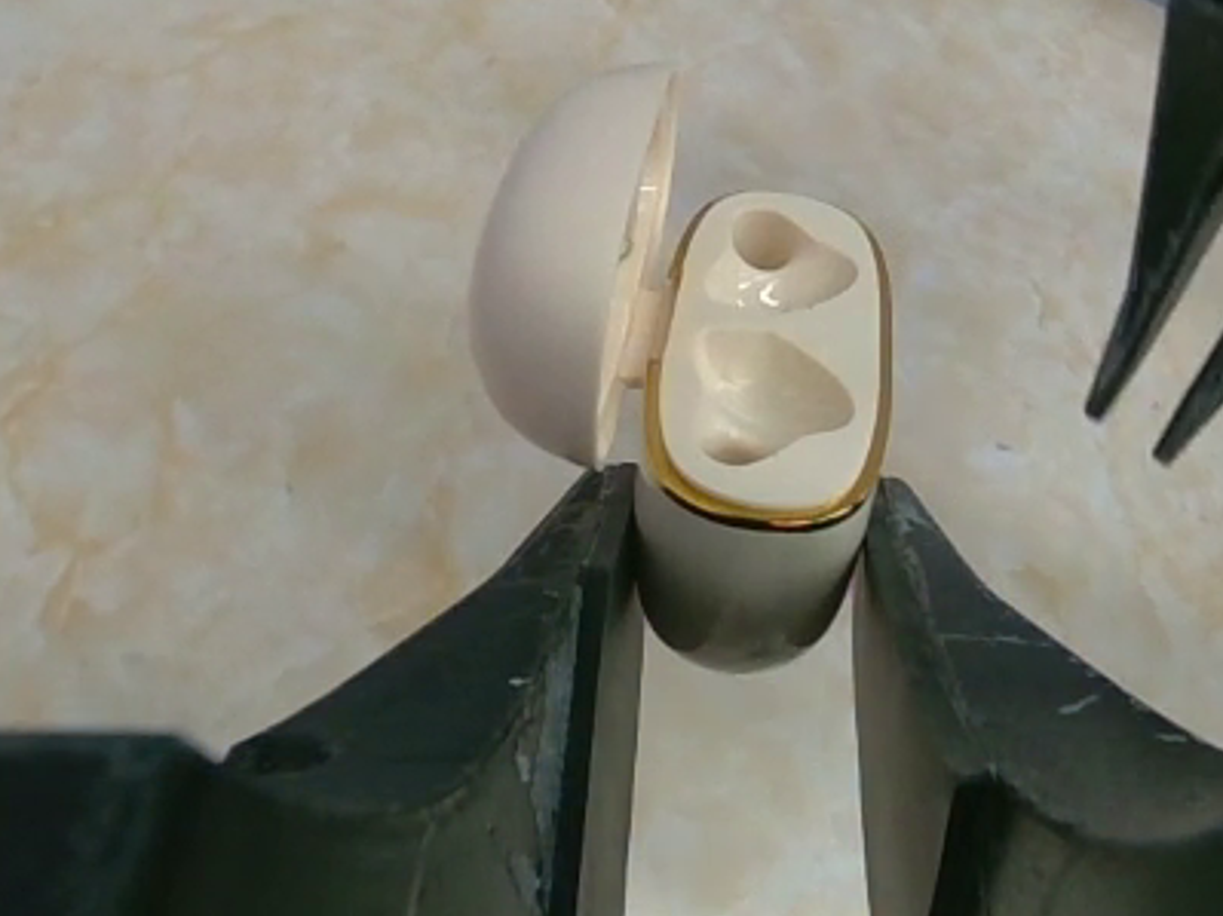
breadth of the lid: 0.016 meters
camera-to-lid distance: 0.116 meters
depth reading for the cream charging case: 0.123 meters
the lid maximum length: 0.035 meters
